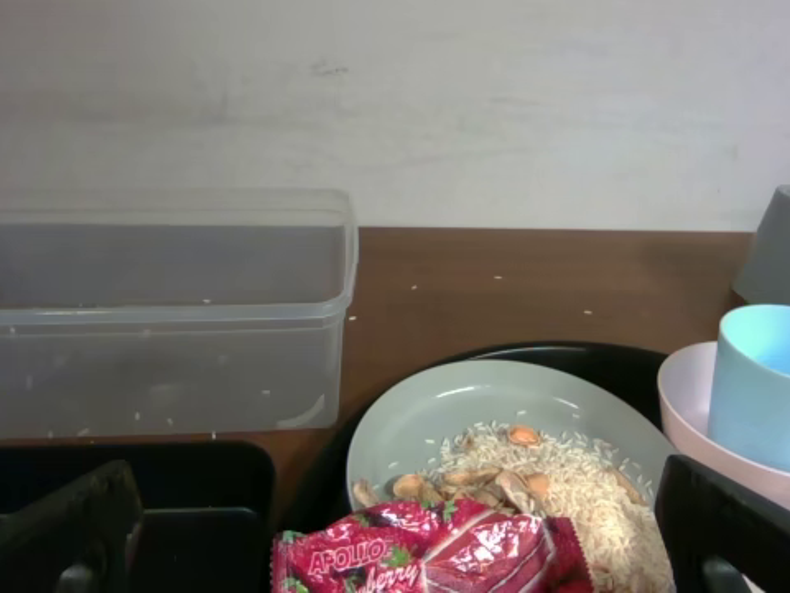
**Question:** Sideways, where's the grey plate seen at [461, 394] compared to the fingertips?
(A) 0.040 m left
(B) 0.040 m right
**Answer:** B

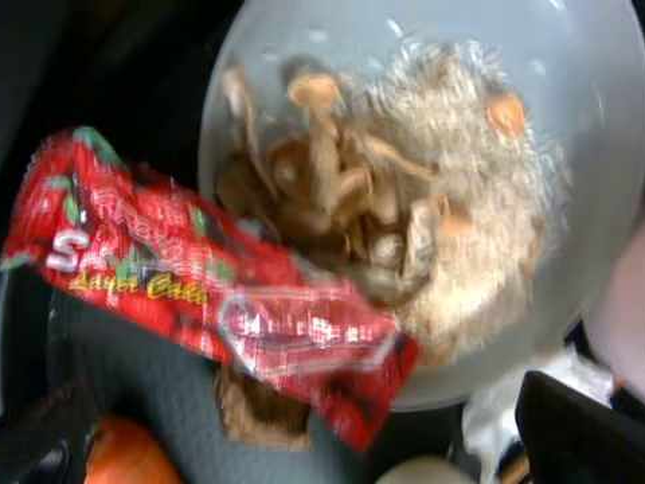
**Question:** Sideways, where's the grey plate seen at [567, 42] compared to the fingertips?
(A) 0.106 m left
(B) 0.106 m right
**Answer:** B

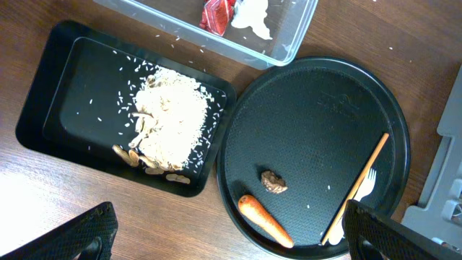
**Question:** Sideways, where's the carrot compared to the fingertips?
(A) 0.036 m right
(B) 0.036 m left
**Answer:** A

